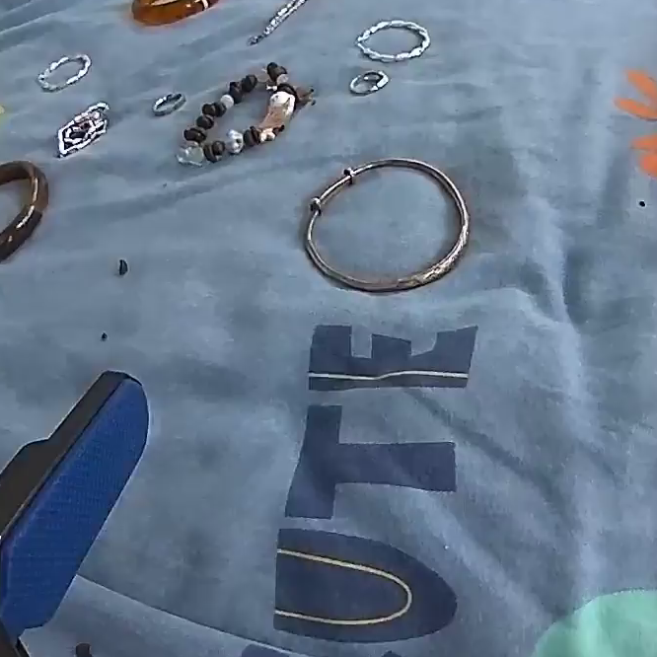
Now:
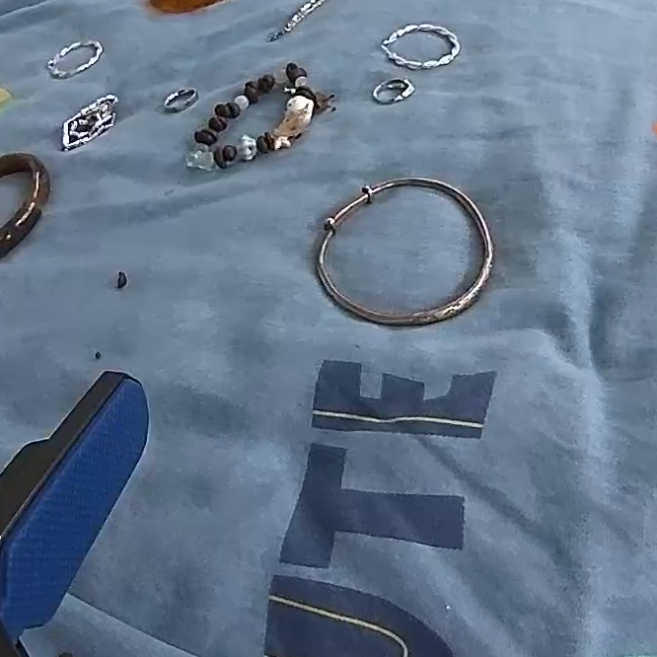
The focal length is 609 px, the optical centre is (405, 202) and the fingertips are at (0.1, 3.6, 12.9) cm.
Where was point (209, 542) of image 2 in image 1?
[216, 504]
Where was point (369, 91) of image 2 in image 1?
[346, 84]
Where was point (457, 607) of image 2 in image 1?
[455, 547]
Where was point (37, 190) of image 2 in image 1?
[36, 194]
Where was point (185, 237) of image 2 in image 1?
[181, 225]
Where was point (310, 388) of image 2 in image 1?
[304, 352]
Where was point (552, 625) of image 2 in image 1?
[548, 562]
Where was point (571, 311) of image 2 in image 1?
[545, 270]
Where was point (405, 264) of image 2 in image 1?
[387, 236]
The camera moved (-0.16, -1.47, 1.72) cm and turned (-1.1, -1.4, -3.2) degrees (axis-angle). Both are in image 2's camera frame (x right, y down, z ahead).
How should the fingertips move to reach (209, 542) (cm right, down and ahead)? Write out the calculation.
Same point in image 1: (216, 504)
Lens distortion: too large to triangulate
Depth by eye ≈ 16.7 cm
Right of the camera ≈ -6.3 cm
Down from the camera ≈ 10.9 cm
Offset = (right, down, depth) - fingertips = (-6.3, 10.9, 16.7) - (0.1, 3.6, 12.9) = (-6.4, 7.3, 3.8) cm
If I closed now, would that point be between the fingertips? no
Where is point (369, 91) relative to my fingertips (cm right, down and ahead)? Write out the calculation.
Same point in image 1: (346, 84)
Lens distortion: small
Without the rotation = (346, 84) rotated by (1.1, 1.4, 3.2) degrees = (368, 69)
Shift in y = 69 - 91 = -22 px
Pixels from centre = 69 - 202 = -133 px
Depth = (focal length * move down - pixels from centre * move ahead) / shift = (609 * (-1.47) - (-133) * 1.72) / (-22) = (-895.23 - (-228.76)) / (-22) = -666.47 / (-22) = 30.3 cm
Right of the camera = (x - centre x) * depth / focal length = (369 - 405) * 30.3 / 609 = -1.8 cm
Down from the camera = (y - centre y) * depth / focal length = (91 - 202) * 30.3 / 609 = -5.5 cm
Offset = (right, down, depth) - fingertips = (-1.8, -5.5, 30.3) - (0.1, 3.6, 12.9) = (-1.9, -9.1, 17.4) cm
If I closed now, would that point be between the fingertips? no
